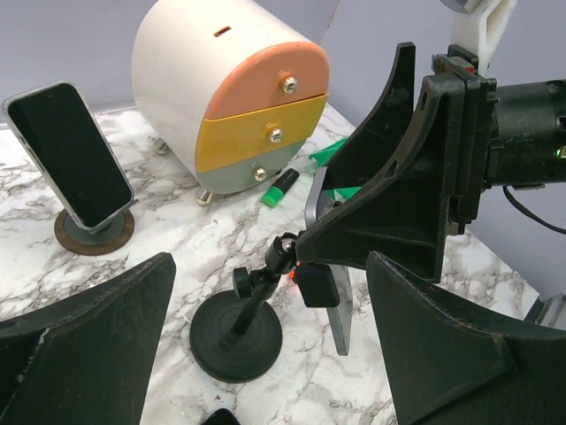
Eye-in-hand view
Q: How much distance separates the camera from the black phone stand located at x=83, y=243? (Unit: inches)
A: Depth: 16.9 in.
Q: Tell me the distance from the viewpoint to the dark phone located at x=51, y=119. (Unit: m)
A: Close to 0.340 m.
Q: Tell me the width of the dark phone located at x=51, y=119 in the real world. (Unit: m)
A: Something like 0.072 m.
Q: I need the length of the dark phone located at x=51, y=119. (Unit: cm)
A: Best guess, 14.4 cm.
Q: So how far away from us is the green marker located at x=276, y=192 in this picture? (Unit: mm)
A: The green marker located at x=276, y=192 sits about 581 mm away.
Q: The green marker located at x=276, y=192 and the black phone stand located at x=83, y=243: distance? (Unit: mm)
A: About 290 mm.
